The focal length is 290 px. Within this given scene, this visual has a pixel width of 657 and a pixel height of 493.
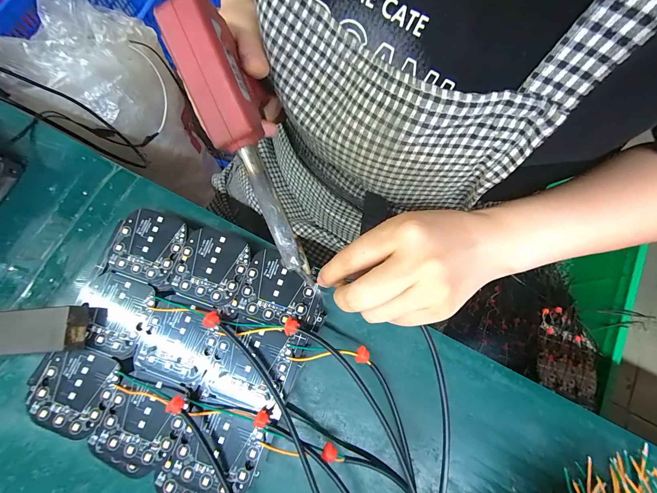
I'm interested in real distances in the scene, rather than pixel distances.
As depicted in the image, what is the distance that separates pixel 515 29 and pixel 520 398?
0.745ft

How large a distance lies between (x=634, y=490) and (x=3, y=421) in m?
0.42

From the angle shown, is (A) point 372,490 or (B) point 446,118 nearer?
(B) point 446,118

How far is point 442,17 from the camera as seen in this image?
5.82 inches

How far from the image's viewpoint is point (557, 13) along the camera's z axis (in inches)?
4.71

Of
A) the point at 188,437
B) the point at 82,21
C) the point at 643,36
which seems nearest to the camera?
the point at 643,36

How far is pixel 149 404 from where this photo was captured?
19.5cm

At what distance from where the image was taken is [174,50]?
160 millimetres

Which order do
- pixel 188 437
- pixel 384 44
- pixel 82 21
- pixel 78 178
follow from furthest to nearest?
1. pixel 82 21
2. pixel 78 178
3. pixel 188 437
4. pixel 384 44

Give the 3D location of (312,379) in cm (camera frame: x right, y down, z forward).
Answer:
(-1.2, 9.9, 21.6)

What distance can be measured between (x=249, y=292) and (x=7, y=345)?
15.8 centimetres

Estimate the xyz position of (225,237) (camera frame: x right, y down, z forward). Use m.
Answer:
(-0.080, -0.007, 0.225)

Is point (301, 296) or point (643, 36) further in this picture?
point (301, 296)

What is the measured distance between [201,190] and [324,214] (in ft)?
1.54

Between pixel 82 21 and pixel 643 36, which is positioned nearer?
pixel 643 36

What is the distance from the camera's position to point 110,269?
0.22m

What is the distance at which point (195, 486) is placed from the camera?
183 millimetres

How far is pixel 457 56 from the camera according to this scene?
0.486 feet

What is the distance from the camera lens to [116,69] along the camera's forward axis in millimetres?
449

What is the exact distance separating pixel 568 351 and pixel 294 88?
2.271 feet

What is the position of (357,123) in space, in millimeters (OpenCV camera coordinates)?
(17, -74, 174)

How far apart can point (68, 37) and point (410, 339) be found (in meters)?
0.63

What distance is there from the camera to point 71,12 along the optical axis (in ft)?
1.40
